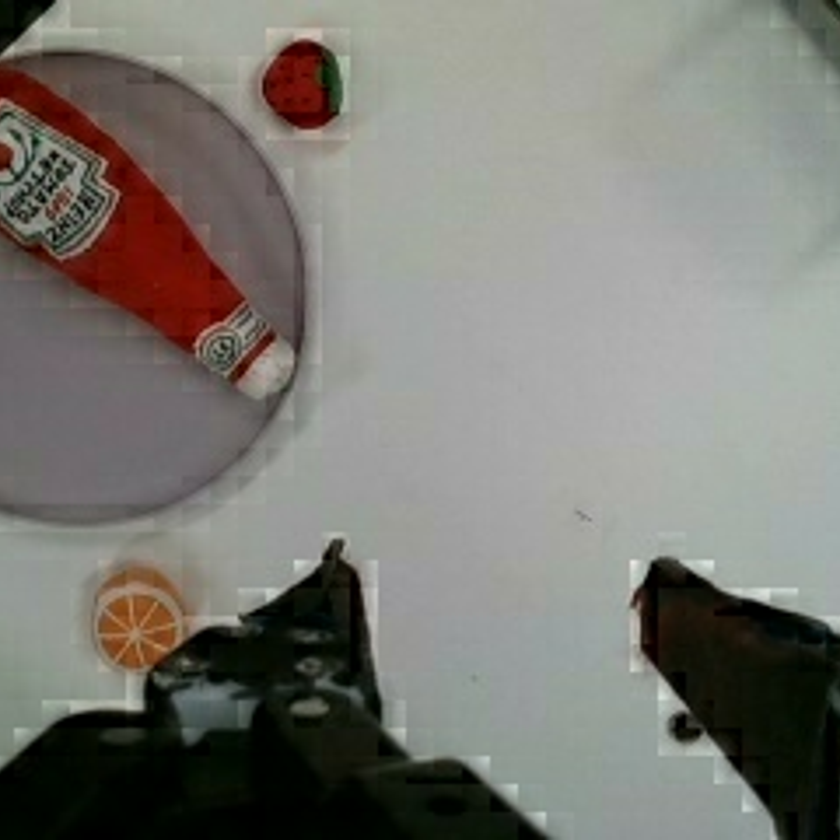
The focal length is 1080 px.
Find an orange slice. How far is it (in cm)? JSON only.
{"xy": [138, 617], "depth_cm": 49.3}
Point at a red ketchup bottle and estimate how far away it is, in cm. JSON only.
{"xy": [99, 218], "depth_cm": 45.0}
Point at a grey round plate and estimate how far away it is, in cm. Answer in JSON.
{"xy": [61, 421], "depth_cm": 49.1}
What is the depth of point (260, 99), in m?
0.488
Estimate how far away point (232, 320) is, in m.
0.463
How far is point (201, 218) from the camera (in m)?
0.481
